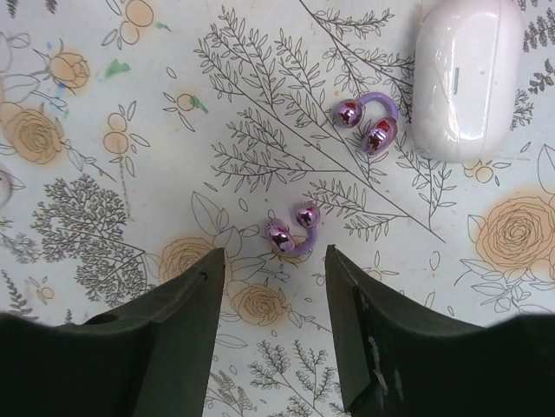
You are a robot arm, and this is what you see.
How far back from the lens is the charging case near x=469, y=43, in cm? Use a full sentence.
Answer: The camera depth at the charging case near x=469, y=43 is 12.8cm.
aligned with the charging case near x=469, y=43 within 4cm? Write 1 for yes and 0 for no.
Answer: 0
